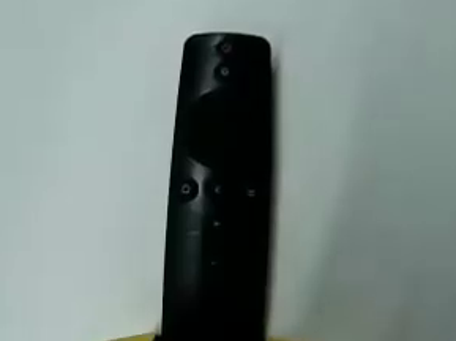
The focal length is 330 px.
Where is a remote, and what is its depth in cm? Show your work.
Pixel: (215, 217)
Edge pixels: (167, 216), (269, 225)
Size in the image = sqrt((269 - 167)^2 + (225 - 216)^2) = 102 px
Physical size ≈ 3.5 cm
Depth = focal length * physical size / size in the image = 330 * 3.5 / 102 = 11.3 cm
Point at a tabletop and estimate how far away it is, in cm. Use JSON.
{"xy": [10, 82], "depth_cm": 14.5}
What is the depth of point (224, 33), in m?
0.119
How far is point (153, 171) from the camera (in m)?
0.134
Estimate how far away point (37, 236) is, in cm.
13.0
